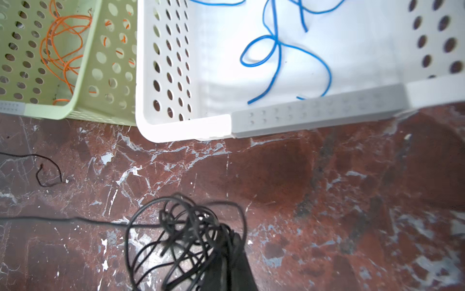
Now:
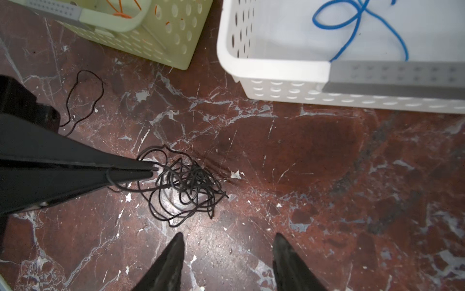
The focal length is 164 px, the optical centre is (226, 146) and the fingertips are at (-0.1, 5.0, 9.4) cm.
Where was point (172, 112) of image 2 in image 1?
[135, 168]
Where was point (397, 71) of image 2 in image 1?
[288, 110]
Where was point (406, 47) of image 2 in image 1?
[327, 66]
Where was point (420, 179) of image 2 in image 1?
[375, 186]
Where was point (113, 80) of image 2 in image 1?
[80, 148]
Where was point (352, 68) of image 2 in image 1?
[249, 115]
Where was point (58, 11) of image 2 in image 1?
[6, 109]
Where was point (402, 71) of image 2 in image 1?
[291, 110]
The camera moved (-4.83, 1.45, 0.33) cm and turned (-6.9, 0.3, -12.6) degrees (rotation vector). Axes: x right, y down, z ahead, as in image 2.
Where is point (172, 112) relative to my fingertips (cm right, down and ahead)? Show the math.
Match in image 1: (135, 168)
Lens distortion: small
With the camera's turn undone = (135, 168) rotated by (6.9, -0.3, 12.6) degrees = (134, 128)
Disparity in x = 134 - 172 = -38 px
Pixels from centre = 134 - 226 = -92 px
Depth = (focal length * move right - pixels from centre * move ahead) / disparity = (164 * (-4.83) - (-92) * 0.33) / (-38) = (-792.12 - (-30.36)) / (-38) = -761.76 / (-38) = 20.0 cm
Right of the camera: about -6.7 cm
Down from the camera: about -3.9 cm
From the fingertips = (right, down, depth) - fingertips = (-6.7, -3.9, 20.0) - (-0.1, 5.0, 9.4) = (-6.6, -8.9, 10.6) cm
Between the fingers? no
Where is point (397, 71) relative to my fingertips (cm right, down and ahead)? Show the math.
Match in image 1: (288, 110)
Lens distortion: small
With the camera's turn undone = (288, 110) rotated by (6.9, -0.3, 12.6) degrees = (298, 104)
Disparity in x = 298 - 397 = -99 px
Pixels from centre = 298 - 226 = 72 px
Depth = (focal length * move right - pixels from centre * move ahead) / disparity = (164 * (-4.83) - 72 * 0.33) / (-99) = (-792.12 - 23.76) / (-99) = -815.88 / (-99) = 8.2 cm
Right of the camera: about 8.6 cm
Down from the camera: about -3.5 cm
From the fingertips = (right, down, depth) - fingertips = (8.6, -3.5, 8.2) - (-0.1, 5.0, 9.4) = (8.7, -8.5, -1.2) cm
Between the fingers? no
